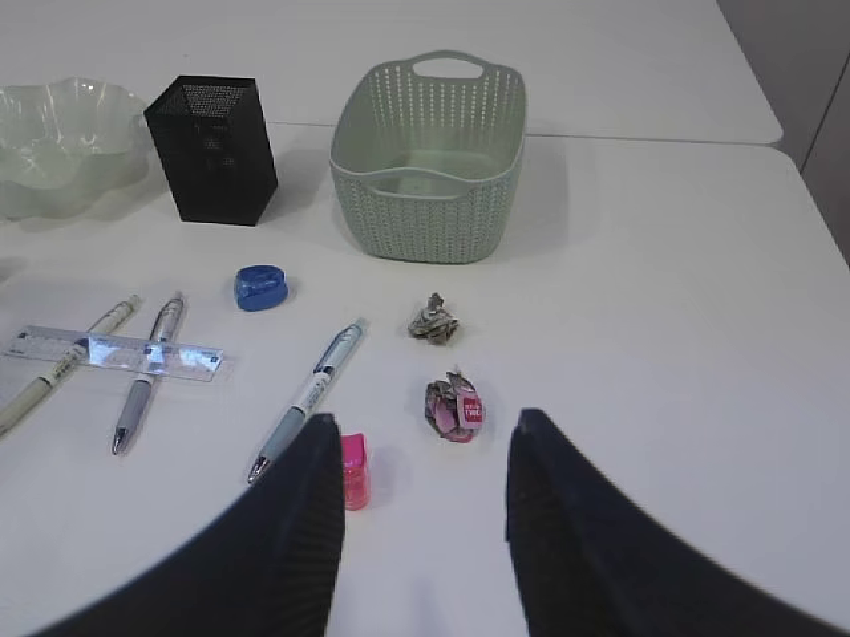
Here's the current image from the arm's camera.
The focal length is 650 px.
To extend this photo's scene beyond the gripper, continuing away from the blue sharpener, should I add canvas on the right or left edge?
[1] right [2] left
[1]
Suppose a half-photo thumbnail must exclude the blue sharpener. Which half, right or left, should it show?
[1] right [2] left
[1]
